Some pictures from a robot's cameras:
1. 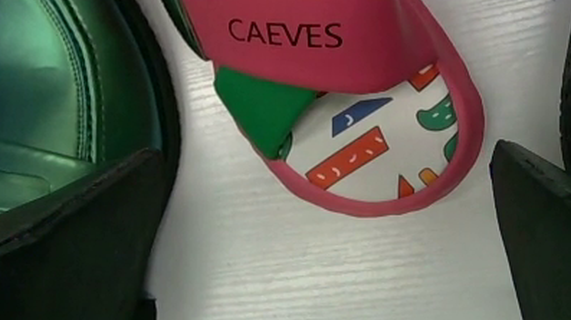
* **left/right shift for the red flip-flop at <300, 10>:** Left by 0.4 inches.
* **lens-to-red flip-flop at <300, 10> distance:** 8.1 inches.
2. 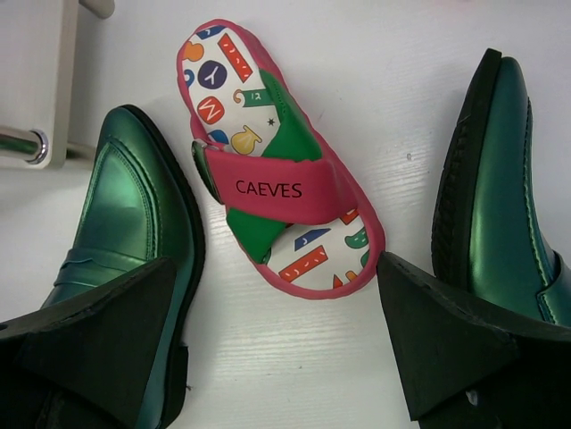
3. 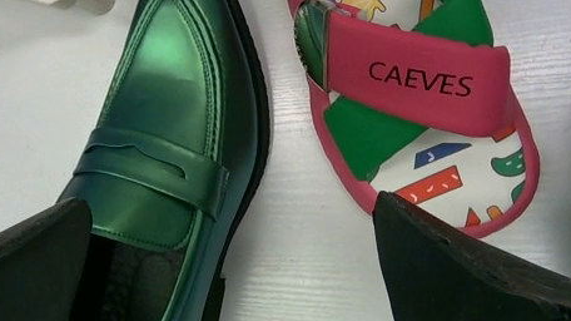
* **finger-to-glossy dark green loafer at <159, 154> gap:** 5.6 inches.
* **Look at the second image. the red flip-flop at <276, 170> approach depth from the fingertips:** 3.2 inches.
